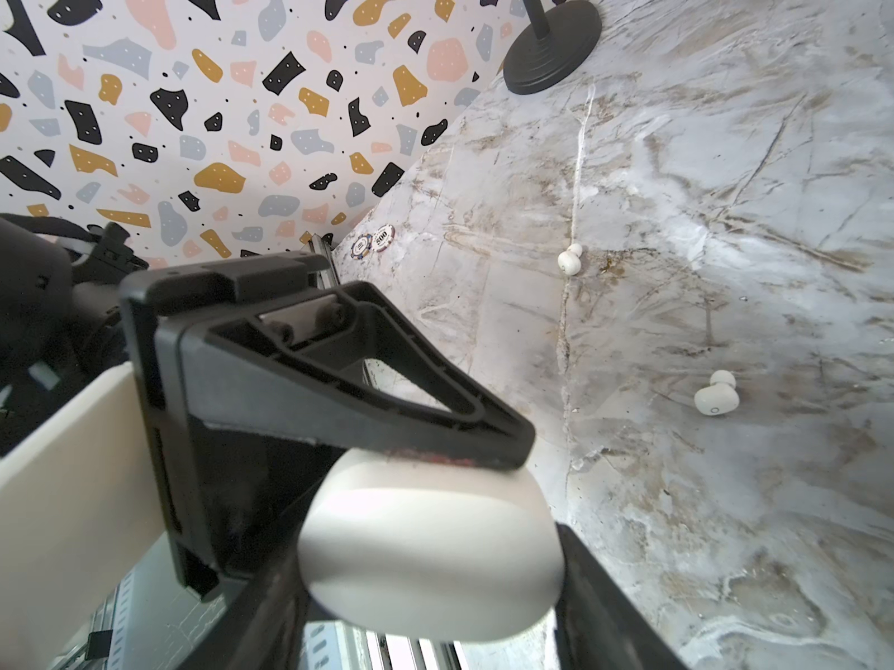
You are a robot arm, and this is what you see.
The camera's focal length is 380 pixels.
Q1. Give me the width of the white charging case near (431, 556), please. Reply in plain English.
A1. Close to 40 mm.

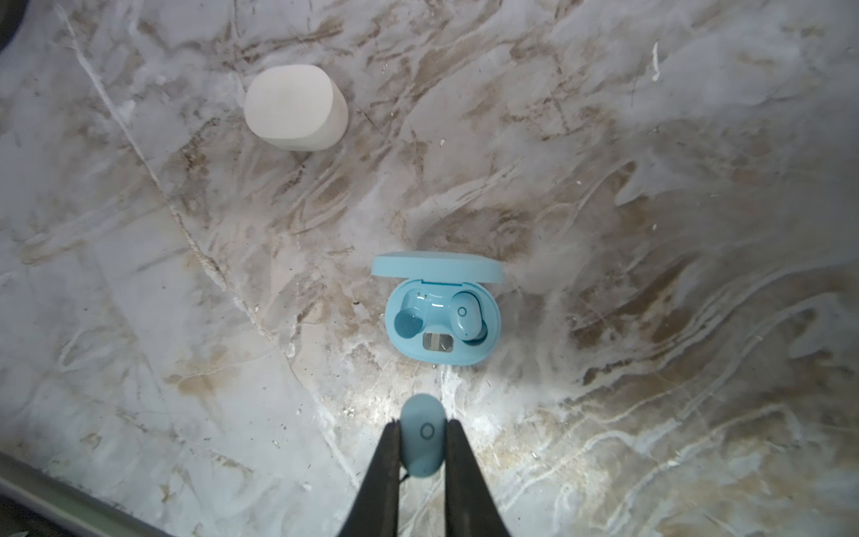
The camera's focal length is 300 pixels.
Q2. Give me the width of the light-blue bud near (421, 446), please. Reply in plain English.
A2. Close to 12 mm.

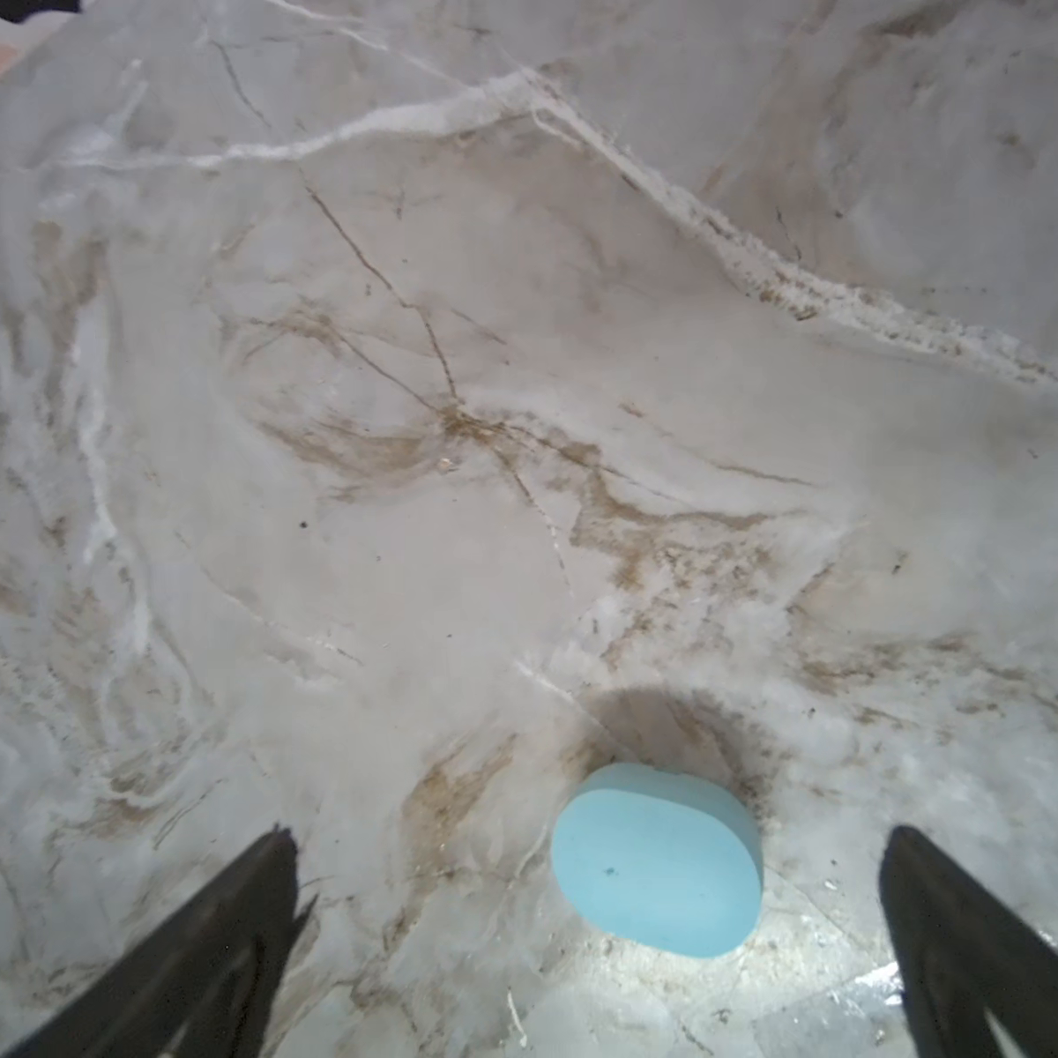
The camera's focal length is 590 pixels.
Q3. Give me the width of the blue case near (659, 862), please. Reply in plain English.
A3. Close to 59 mm.

